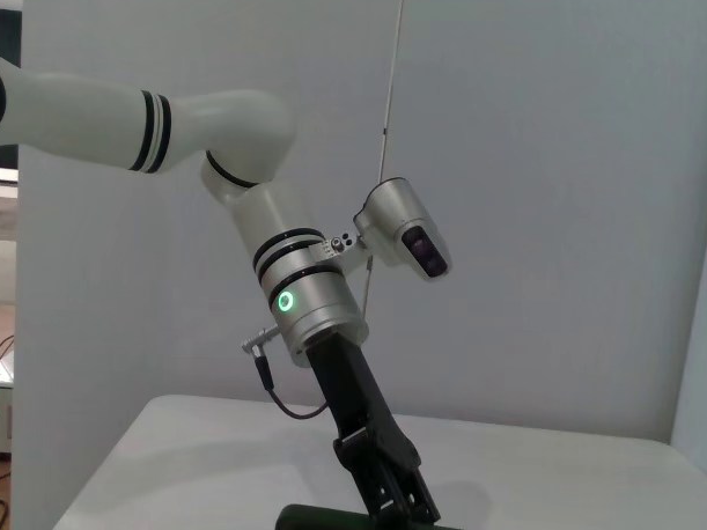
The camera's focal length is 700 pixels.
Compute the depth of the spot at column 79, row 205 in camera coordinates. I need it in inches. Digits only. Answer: 29.7
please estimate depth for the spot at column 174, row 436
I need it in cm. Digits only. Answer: 66.7
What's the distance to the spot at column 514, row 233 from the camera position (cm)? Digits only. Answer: 78.0
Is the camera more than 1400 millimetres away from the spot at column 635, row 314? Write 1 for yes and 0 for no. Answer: 0
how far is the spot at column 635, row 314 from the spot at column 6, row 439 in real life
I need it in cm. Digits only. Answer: 194.6
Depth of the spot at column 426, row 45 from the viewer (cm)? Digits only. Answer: 73.5
